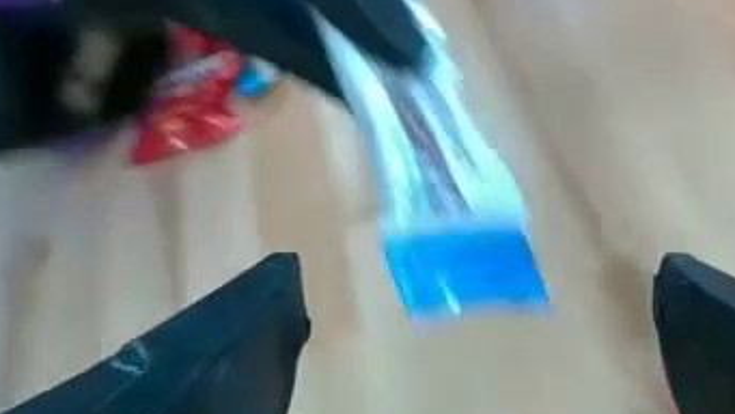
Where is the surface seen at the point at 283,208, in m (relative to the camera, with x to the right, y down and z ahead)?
(-0.040, 0.000, 0.344)

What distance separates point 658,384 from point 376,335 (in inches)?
4.33

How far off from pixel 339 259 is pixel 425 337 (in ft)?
0.193

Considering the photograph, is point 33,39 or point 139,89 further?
point 139,89

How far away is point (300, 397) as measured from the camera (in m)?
0.290

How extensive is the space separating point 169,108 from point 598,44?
0.795ft

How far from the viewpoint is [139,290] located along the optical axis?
36.5cm

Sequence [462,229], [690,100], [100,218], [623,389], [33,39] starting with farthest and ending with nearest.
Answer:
[100,218], [690,100], [623,389], [33,39], [462,229]

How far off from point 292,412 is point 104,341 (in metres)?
0.122

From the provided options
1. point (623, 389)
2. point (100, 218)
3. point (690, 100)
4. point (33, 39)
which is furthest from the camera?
point (100, 218)

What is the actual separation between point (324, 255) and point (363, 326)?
0.138 ft

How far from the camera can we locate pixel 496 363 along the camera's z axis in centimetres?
25.7

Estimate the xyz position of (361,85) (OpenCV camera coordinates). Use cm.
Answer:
(-0.1, -2.5, 14.3)

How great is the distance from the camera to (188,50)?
0.421m

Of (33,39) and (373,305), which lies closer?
(33,39)

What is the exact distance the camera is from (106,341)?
35.8 centimetres

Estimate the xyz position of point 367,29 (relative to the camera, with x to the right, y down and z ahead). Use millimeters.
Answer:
(0, -37, 144)

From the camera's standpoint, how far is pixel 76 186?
0.433 metres

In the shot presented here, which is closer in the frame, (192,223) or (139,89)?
(139,89)

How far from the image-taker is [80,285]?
38.7 centimetres

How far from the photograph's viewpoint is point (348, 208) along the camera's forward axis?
12.83 inches

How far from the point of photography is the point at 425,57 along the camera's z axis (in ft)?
0.478

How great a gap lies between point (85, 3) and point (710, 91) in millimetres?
225
